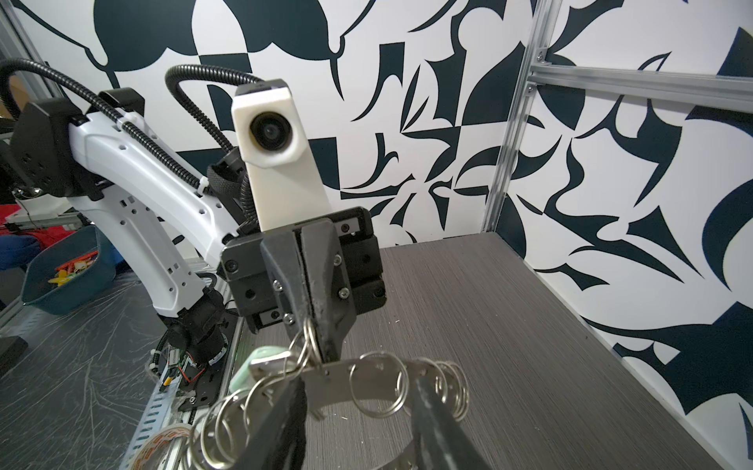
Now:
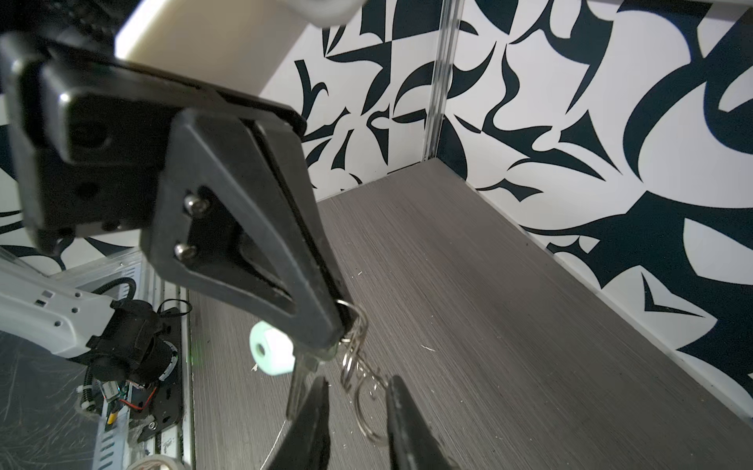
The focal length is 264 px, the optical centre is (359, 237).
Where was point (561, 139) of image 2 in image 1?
[630, 231]
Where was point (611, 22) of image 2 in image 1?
[679, 128]
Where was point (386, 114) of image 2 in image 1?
[448, 185]
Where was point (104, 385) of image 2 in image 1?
[171, 351]
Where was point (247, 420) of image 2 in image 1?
hidden
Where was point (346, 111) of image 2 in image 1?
[412, 176]
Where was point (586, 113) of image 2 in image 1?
[657, 208]
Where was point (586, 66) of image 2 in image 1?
[655, 164]
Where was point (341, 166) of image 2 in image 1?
[400, 223]
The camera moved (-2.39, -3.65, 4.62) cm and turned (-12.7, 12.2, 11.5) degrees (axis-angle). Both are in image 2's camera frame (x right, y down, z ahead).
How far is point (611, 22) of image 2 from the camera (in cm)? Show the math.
In image 1: (679, 128)
Lens distortion: small, but non-square pixels can throw off triangulation
Estimated depth ≈ 38.3 cm
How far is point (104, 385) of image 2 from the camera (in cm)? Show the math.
In image 1: (171, 351)
Lens distortion: small, but non-square pixels can throw off triangulation
Estimated depth ≈ 39.1 cm
